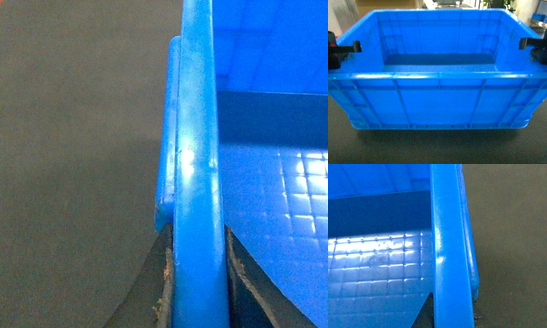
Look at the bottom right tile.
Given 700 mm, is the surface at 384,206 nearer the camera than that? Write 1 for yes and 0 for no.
1
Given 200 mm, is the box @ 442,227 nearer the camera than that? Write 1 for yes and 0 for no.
1
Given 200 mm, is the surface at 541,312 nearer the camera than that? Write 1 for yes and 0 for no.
0
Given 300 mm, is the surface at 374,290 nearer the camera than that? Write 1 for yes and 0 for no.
1
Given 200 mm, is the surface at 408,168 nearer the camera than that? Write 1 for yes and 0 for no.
0
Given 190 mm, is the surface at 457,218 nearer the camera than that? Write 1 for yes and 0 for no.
1
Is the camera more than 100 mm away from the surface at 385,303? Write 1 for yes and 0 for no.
1
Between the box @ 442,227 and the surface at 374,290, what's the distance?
Straight line: 192 mm.
